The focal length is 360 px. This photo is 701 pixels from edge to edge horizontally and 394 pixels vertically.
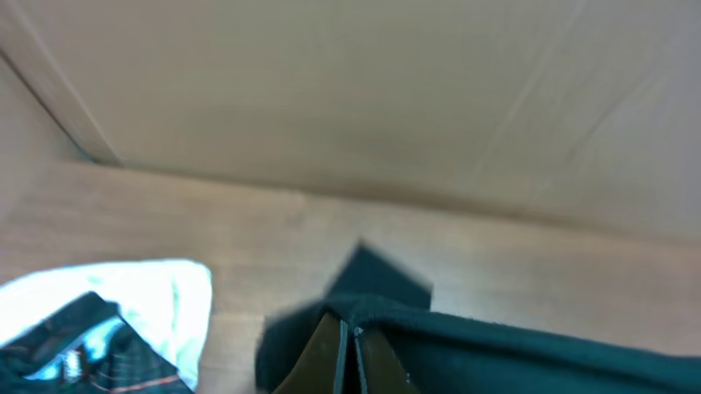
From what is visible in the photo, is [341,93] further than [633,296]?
No

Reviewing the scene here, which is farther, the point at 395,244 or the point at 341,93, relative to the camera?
the point at 395,244

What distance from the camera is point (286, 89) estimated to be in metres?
0.52

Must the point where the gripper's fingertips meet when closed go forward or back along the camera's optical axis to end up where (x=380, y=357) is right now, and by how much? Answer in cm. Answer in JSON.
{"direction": "back", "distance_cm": 3.0}

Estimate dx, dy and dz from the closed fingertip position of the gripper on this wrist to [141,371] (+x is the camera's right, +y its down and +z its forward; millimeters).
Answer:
(-235, 162, 301)

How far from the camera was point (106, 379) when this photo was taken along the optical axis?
0.38m

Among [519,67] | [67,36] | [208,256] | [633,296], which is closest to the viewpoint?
[519,67]

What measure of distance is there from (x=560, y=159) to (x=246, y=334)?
576 millimetres

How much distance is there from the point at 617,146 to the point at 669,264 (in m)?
0.37

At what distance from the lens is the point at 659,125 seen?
50.7cm

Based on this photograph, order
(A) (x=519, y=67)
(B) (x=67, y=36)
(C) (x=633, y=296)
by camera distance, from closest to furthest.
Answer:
1. (A) (x=519, y=67)
2. (B) (x=67, y=36)
3. (C) (x=633, y=296)

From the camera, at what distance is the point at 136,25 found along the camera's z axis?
1.505 feet

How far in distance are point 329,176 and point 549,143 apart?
0.38 metres

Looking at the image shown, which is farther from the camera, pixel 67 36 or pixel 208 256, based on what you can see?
pixel 208 256

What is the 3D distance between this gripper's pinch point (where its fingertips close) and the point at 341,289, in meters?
0.53

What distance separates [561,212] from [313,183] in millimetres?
493

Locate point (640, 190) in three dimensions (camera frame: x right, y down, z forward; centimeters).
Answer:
(51.4, -1.2, 62.7)

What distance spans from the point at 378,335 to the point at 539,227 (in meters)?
0.77

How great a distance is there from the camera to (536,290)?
0.66 meters

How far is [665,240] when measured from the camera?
0.74m

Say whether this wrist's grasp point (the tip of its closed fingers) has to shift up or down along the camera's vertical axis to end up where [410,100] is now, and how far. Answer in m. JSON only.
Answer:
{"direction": "up", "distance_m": 0.173}

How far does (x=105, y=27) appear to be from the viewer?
0.47m

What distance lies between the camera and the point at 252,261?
62.4 cm

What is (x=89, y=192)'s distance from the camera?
66.6 centimetres

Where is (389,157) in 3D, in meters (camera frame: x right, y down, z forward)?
(0.065, -0.070, 0.612)

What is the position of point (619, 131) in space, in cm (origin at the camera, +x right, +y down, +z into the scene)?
(39.7, -9.8, 52.2)

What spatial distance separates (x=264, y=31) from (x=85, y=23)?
0.24 m
